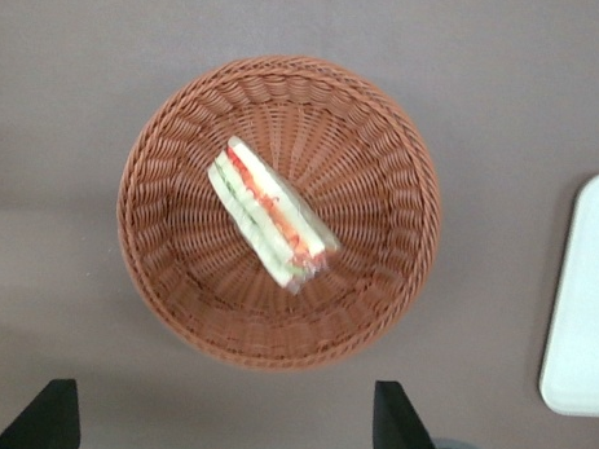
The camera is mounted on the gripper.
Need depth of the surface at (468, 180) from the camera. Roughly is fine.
0.51 m
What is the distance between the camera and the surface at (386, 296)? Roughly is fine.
0.49 m
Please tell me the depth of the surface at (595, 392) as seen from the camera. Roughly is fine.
0.57 m
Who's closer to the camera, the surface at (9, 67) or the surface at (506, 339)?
the surface at (9, 67)
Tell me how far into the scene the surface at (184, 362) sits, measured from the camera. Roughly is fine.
0.54 m
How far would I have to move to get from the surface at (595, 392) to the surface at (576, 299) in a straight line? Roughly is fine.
0.11 m
